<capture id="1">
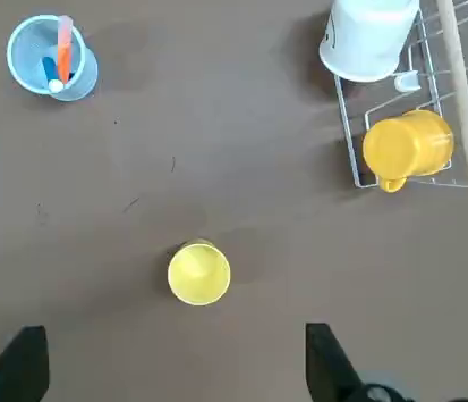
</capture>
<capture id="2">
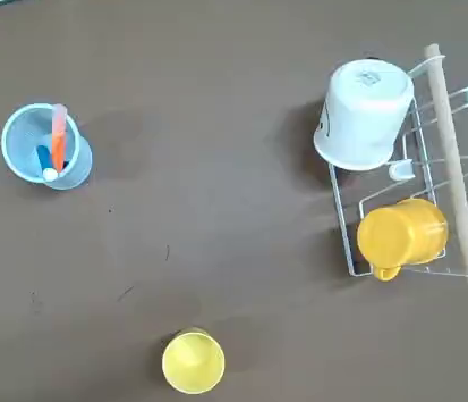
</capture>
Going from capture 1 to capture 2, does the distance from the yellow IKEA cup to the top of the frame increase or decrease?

increase

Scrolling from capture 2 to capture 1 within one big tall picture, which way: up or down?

down

